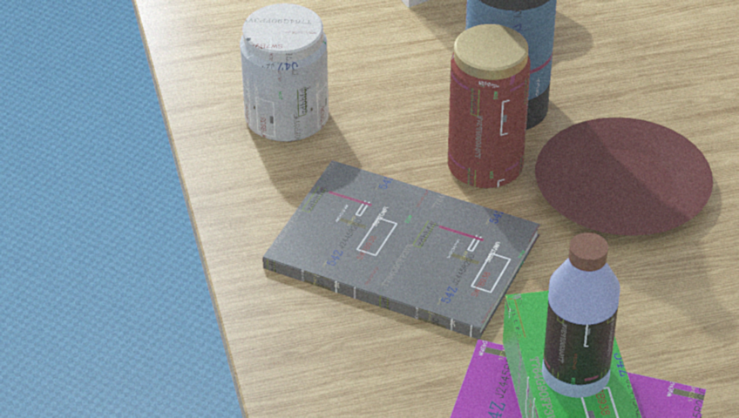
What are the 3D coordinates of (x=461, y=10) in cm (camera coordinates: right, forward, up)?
(10.1, 210.9, 21.8)

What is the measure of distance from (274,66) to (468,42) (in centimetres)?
19.6

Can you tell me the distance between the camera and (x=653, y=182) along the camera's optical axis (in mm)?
1897

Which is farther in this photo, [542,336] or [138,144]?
[138,144]

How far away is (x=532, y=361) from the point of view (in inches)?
63.06

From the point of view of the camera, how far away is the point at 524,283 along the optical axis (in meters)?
1.801

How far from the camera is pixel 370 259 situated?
5.917ft

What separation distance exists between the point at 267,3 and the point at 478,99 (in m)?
0.392

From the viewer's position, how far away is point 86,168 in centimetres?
309.8

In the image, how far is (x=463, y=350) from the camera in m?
1.739

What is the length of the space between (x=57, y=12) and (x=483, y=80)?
174.1cm

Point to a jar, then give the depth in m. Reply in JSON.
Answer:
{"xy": [284, 72], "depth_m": 1.881}

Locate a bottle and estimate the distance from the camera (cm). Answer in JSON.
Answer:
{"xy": [581, 320], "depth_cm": 151.1}

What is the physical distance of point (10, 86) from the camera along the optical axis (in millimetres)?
3250

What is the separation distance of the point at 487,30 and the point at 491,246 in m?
0.206

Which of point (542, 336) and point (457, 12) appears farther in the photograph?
point (457, 12)

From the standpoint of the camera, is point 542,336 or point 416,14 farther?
point 416,14

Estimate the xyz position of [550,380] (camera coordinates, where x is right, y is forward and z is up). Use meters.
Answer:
(0.148, 1.576, -0.140)

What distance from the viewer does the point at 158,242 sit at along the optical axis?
297.2cm
